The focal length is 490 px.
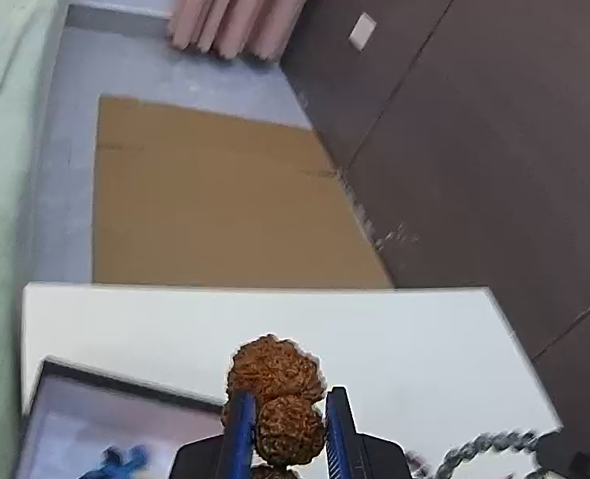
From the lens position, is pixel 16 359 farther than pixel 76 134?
No

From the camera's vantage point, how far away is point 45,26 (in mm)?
575

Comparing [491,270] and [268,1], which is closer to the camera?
[491,270]

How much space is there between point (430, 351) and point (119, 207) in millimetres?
796

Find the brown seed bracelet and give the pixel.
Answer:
(275, 419)

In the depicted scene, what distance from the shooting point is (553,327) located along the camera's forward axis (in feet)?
2.551

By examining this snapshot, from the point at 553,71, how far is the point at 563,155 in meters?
0.175

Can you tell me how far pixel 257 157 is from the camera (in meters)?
1.342

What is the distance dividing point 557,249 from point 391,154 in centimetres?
54.7

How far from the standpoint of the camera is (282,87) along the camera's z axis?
172.4 cm

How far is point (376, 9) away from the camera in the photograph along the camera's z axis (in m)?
1.315

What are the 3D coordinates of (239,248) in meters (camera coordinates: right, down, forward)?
(-0.121, 0.018, 1.066)

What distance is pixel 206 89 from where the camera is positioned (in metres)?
1.507

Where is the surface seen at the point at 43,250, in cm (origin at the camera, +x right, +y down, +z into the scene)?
(-48.3, 1.4, 84.9)

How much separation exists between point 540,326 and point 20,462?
856 millimetres

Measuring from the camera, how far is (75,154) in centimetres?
106.4

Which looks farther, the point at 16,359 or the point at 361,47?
the point at 361,47

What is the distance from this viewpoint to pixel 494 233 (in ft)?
3.024

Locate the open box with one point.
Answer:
[96, 406]
